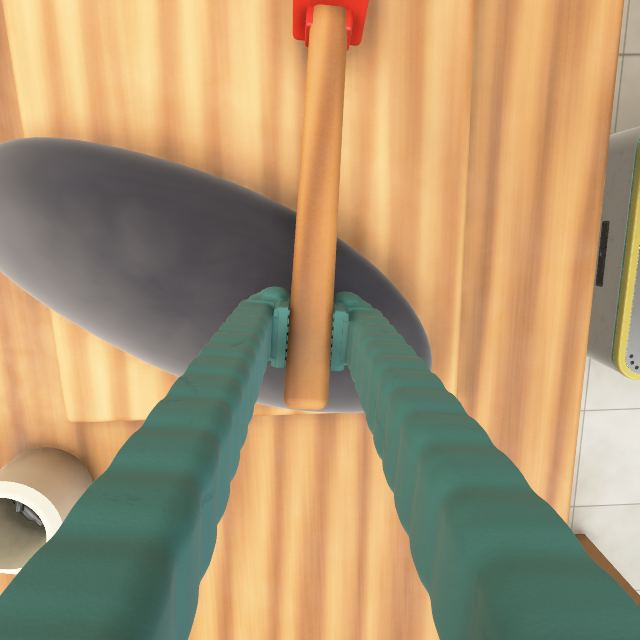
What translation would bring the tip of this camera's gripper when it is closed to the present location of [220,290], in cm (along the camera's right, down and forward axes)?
(-6.7, -2.7, 3.7)

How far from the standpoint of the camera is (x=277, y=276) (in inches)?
13.36

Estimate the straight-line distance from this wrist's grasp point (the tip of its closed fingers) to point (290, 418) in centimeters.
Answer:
18.9

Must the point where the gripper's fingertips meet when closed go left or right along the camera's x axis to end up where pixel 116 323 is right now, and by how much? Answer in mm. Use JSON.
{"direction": "left", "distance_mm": 157}

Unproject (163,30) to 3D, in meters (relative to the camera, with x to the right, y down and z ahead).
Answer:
(-0.125, -0.232, 0.364)

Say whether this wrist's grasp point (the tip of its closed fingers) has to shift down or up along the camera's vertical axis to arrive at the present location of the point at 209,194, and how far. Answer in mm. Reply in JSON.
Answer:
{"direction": "up", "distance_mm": 96}

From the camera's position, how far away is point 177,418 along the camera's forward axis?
120mm

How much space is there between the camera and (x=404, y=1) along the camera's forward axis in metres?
0.365

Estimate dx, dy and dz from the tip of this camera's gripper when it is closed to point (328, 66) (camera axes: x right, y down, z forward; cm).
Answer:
(1.3, -17.2, -0.3)

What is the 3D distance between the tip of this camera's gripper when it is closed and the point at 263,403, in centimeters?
12.7

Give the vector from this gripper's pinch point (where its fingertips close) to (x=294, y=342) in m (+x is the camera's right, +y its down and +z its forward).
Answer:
(-0.008, 0.009, -0.038)

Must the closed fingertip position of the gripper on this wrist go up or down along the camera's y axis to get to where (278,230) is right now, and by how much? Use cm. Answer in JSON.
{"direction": "up", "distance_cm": 7.1}

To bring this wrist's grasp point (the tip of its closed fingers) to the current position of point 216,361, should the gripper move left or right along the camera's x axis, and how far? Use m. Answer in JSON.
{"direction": "left", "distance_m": 0.031}

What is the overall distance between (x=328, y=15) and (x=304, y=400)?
0.257 metres

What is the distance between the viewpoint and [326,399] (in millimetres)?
261

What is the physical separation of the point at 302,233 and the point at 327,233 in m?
0.015

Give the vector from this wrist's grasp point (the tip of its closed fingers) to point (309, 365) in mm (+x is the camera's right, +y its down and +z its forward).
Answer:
(1, 22, -41)

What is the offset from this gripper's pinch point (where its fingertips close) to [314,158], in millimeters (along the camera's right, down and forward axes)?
(4, -107, -16)

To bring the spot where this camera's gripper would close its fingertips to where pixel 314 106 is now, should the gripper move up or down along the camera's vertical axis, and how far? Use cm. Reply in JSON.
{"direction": "up", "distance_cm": 14.3}

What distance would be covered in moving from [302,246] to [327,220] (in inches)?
0.90
